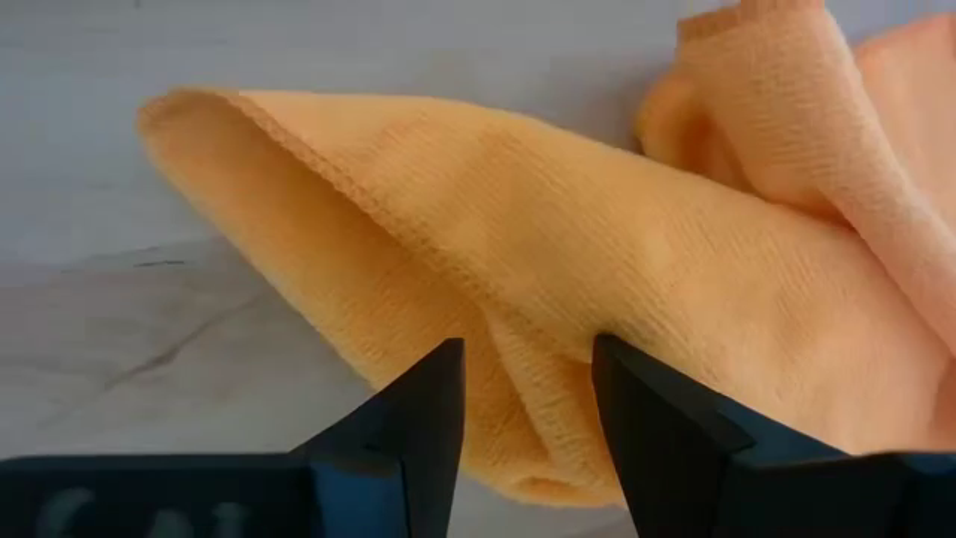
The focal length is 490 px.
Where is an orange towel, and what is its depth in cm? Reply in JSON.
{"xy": [433, 217], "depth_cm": 10.6}
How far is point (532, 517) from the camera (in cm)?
14.2
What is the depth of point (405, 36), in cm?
13.5
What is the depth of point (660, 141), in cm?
14.3
